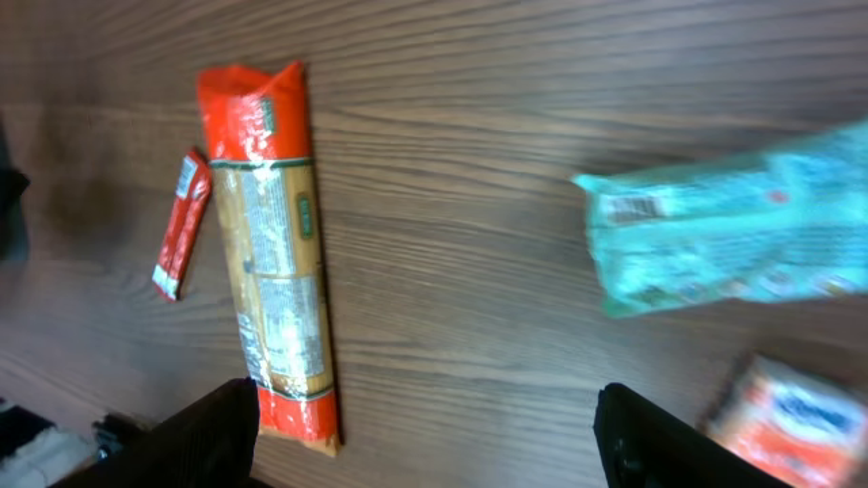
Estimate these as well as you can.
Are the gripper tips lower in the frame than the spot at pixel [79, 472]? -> Nope
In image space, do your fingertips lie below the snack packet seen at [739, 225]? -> Yep
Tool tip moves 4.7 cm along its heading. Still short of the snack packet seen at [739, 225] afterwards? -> Yep
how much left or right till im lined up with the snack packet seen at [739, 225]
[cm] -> 14.3 to the right
